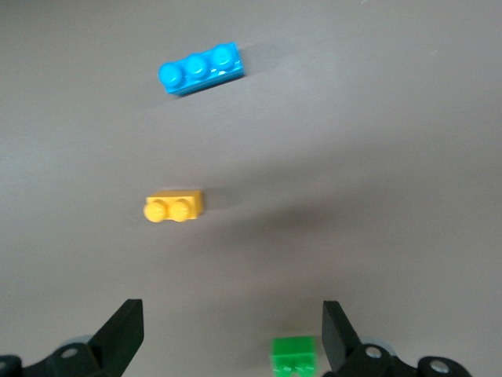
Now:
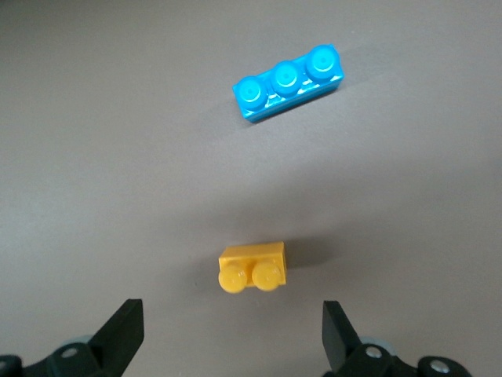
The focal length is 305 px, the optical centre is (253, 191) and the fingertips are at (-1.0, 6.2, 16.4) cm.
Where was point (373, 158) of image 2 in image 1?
[269, 131]
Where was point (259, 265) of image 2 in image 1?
[174, 204]
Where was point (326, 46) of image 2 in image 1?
[225, 45]
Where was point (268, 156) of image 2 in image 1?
[190, 123]
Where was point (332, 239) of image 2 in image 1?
[239, 190]
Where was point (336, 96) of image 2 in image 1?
[243, 80]
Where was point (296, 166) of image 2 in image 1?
[211, 132]
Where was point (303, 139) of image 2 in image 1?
[216, 112]
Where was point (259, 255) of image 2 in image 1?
[177, 197]
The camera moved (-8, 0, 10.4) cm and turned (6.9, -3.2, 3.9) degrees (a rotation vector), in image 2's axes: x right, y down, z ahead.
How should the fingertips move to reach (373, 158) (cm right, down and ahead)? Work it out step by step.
In image 1: (269, 131)
Lens distortion: small
With the camera's turn undone = (269, 131) rotated by (-6.9, 3.2, -3.9) degrees = (283, 167)
Disparity in x = 283 − 373 = -90 px
Pixels from centre = 283 − 253 = 30 px
Depth = (focal length × move right − pixels from centre × move ahead) / disparity = (305 × (-8) − 30 × 10.4) / (-90) = (-2440 − 312) / (-90) = -2752 / (-90) = 30.6 cm
Right of the camera = (x − centre x) × depth / focal length = (373 − 253) × 30.6 / 305 = 12.0 cm
Down from the camera = (y − centre y) × depth / focal length = (158 − 191) × 30.6 / 305 = -3.3 cm
Offset = (right, down, depth) − fingertips = (12.0, -3.3, 30.6) − (-1.0, 6.2, 16.4) = (13.0, -9.5, 14.2) cm
Would the fingertips close on that exact spot? no
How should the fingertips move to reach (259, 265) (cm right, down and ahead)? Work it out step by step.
In image 1: (174, 204)
Lens distortion: small
With the camera's turn undone = (174, 204) rotated by (-6.9, 3.2, -3.9) degrees = (193, 246)
Disparity in x = 193 − 259 = -66 px
Pixels from centre = 193 − 253 = -60 px
Depth = (focal length × move right − pixels from centre × move ahead) / disparity = (305 × (-8) − (-60) × 10.4) / (-66) = (-2440 − (-624)) / (-66) = -1816 / (-66) = 27.5 cm
Right of the camera = (x − centre x) × depth / focal length = (259 − 253) × 27.5 / 305 = 0.5 cm
Down from the camera = (y − centre y) × depth / focal length = (265 − 191) × 27.5 / 305 = 6.7 cm
Offset = (right, down, depth) − fingertips = (0.5, 6.7, 27.5) − (-1.0, 6.2, 16.4) = (1.5, 0.5, 11.1) cm
Would the fingertips close on that exact spot? no
